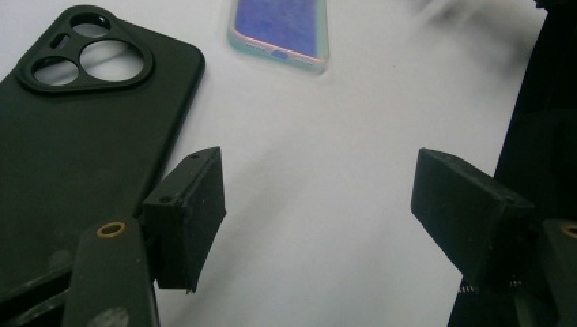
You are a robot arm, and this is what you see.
**Camera-to-surface at <256, 251> range?
1) 24.8 cm
2) 14.4 cm
3) 42.9 cm
4) 74.0 cm**
2)

**Give an estimate of the distance between the surface at <538, 286> and the surface at <438, 254>.
1) 12.5 cm
2) 24.1 cm
3) 90.4 cm
4) 46.7 cm**
1)

**how far away is the surface at <538, 286> from the camera in this shot
1) 11.7 cm
2) 3.4 cm
3) 6.4 cm
4) 1.9 cm**
3)

**Length of the straight line joining the surface at <256, 251> and the surface at <396, 37>?
1) 23.5 cm
2) 12.2 cm**
1)

**Estimate the distance between the camera and the surface at <396, 37>.
1) 40.1 cm
2) 27.2 cm**
2)

**How far does the surface at <320, 251> lie from the point of view of this shot?
1) 7.1 cm
2) 15.5 cm**
2)

**Quick one: depth of the surface at <438, 254>?
1) 17.9 cm
2) 39.1 cm**
1)

**please estimate depth for the surface at <426, 97>
1) 11.5 cm
2) 24.6 cm**
2)

